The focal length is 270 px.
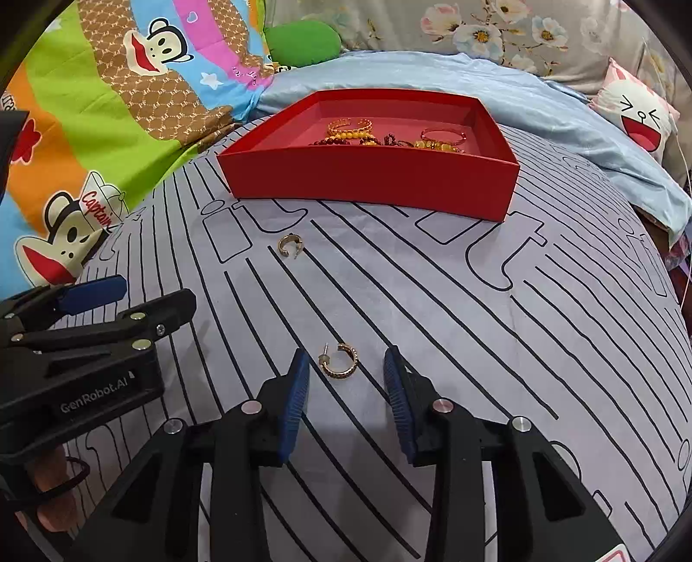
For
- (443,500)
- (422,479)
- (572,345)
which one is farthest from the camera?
(572,345)

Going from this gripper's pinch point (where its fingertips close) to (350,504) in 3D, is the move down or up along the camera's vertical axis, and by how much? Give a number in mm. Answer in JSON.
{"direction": "down", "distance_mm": 54}

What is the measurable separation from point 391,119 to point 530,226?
263mm

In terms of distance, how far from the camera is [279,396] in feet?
0.274

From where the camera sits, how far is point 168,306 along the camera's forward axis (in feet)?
0.367

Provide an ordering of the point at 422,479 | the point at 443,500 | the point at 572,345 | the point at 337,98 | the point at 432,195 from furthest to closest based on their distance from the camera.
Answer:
the point at 337,98, the point at 432,195, the point at 572,345, the point at 422,479, the point at 443,500

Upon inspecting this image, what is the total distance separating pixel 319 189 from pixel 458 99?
0.869ft

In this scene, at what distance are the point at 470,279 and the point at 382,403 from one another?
89mm

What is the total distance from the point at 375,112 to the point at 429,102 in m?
0.083

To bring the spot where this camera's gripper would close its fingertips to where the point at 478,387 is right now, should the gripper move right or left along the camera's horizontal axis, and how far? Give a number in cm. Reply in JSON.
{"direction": "right", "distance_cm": 6.2}

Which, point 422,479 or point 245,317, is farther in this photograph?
point 245,317

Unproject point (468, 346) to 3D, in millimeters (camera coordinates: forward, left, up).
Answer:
(125, -62, -28)

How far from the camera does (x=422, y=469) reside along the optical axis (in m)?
0.094

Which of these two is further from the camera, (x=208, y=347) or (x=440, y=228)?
(x=440, y=228)

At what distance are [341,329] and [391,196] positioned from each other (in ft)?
0.354

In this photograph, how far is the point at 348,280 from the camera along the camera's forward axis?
0.160m

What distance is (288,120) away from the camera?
28.0 cm

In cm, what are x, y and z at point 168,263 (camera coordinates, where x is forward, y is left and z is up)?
(19.2, 15.3, 2.3)

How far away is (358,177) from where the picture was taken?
182 millimetres

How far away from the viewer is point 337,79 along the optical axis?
1.462 ft

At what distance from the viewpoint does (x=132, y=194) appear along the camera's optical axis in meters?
0.312

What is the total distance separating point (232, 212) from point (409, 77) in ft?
1.662

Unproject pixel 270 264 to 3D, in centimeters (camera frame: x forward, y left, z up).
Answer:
(17.5, 5.2, 1.8)

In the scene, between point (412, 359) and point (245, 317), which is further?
point (245, 317)

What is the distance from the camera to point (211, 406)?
0.392 ft

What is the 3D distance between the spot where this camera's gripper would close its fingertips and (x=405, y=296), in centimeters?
5.0

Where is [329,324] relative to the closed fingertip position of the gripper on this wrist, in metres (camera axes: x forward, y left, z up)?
(0.014, 0.011, 0.019)
